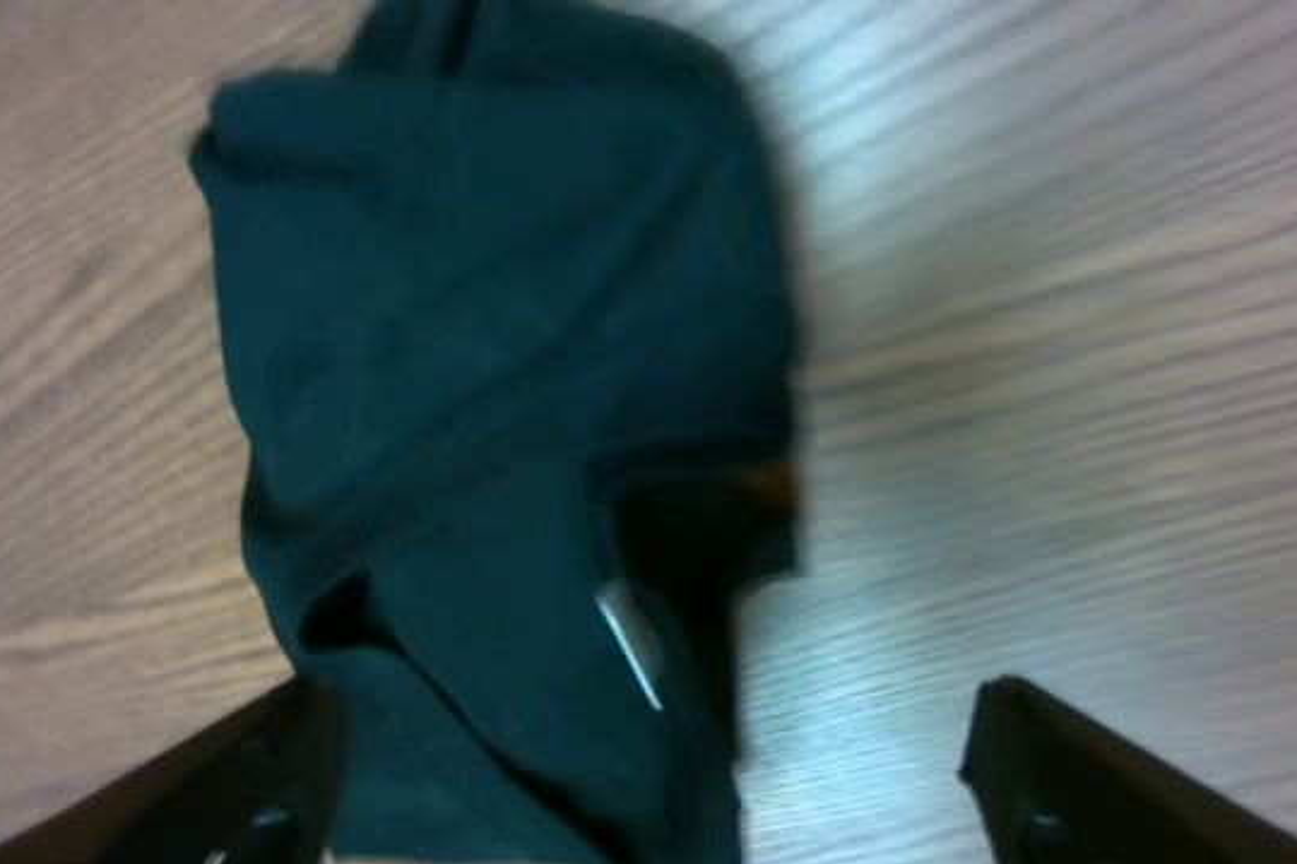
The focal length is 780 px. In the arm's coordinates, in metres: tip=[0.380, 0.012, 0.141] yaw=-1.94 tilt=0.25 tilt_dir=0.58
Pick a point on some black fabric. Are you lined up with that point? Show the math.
Black fabric: at (501, 280)
Going straight down, the gripper lands at: (760, 416)
Error right in the picture ≈ -0.075 m
Error up in the picture ≈ 0.039 m
Picture right, in the arm's axes = (cos(yaw), sin(yaw)) = (cos(-1.94), sin(-1.94)) = (-0.361, -0.933)
Picture up, in the arm's axes = (-sin(yaw), cos(yaw)) = (0.933, -0.361)
Move = error right * picture right + error up * picture up = -0.075 * (-0.361, -0.933) + 0.039 * (0.933, -0.361) = (0.063, 0.056) m
Target = tip + move = (0.380, 0.012) + (0.063, 0.056) = (0.443, 0.068) m
Distance to move = sqrt(0.063^2 + 0.056^2) = 0.084 m
Lined up (within 0.02 m)? 0.084 >= 0.02, so no
